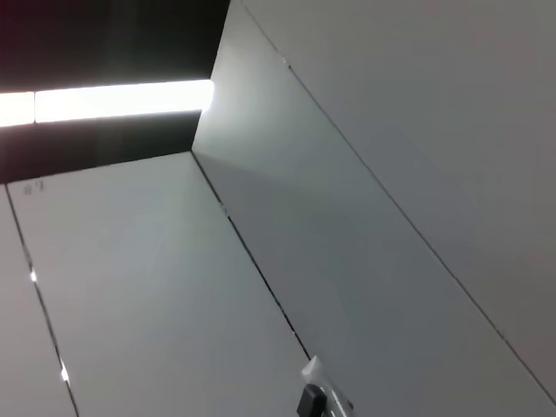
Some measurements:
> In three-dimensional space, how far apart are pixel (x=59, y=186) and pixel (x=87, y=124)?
217.7 cm
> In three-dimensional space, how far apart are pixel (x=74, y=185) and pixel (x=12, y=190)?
11.8 cm
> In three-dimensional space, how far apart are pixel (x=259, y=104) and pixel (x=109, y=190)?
39.9 cm
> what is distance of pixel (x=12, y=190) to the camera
110.4 cm
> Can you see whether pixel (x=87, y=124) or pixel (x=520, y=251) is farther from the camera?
Pixel (x=87, y=124)
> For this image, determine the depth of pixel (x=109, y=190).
116.4 cm
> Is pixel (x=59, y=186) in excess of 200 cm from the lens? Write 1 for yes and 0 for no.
0
